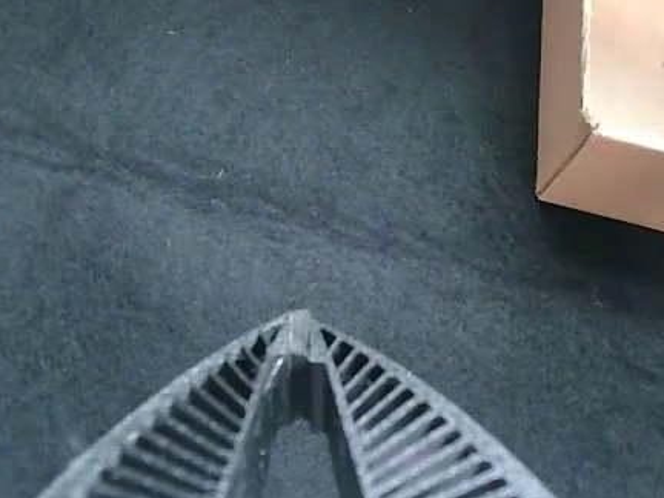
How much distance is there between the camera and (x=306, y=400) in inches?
4.82

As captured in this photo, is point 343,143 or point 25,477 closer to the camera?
point 25,477

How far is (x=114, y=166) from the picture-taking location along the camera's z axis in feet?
0.665

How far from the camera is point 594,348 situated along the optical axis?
210 mm

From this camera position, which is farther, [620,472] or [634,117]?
[634,117]

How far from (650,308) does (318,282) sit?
0.355 ft

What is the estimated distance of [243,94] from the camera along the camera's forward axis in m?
0.224

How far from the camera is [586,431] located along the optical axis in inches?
7.74

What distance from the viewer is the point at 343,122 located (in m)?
0.226

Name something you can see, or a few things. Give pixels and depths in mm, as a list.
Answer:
- black tabletop (122, 96): 215 mm

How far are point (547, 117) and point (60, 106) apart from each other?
15.8 cm

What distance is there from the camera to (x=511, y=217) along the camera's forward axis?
22.7 cm

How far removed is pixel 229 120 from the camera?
218mm

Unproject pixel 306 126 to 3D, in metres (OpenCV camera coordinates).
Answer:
(-0.008, -0.039, 0.223)

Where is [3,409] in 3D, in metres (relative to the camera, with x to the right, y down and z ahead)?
(-0.077, 0.037, 0.170)

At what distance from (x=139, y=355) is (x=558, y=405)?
116mm
